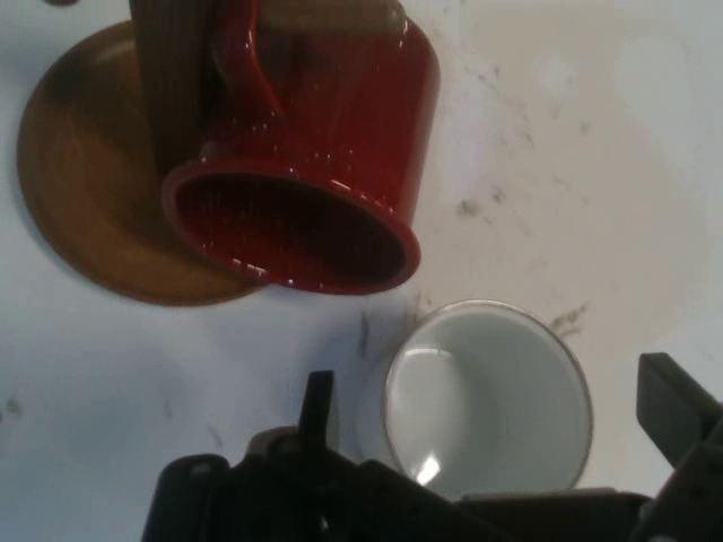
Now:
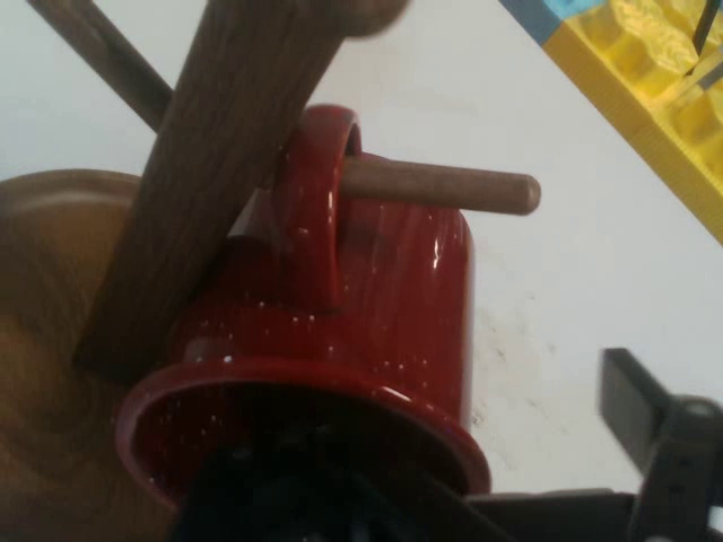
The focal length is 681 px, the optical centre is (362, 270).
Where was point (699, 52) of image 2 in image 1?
out of view
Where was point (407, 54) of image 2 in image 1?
out of view
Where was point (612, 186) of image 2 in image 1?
out of view
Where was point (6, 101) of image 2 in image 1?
out of view
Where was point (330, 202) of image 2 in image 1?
[249, 57]
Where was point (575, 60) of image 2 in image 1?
out of view
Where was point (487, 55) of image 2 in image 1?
out of view
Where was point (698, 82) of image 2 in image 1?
out of view
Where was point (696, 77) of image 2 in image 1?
out of view
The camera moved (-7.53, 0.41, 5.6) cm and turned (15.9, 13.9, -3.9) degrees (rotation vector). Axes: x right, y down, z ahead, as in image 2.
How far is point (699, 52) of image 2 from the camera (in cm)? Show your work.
Match in image 1: out of view, so can't triangulate
Depth ~ 120.2 cm
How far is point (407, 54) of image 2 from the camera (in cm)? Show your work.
Match in image 1: out of view, so can't triangulate
Depth ~ 42.2 cm
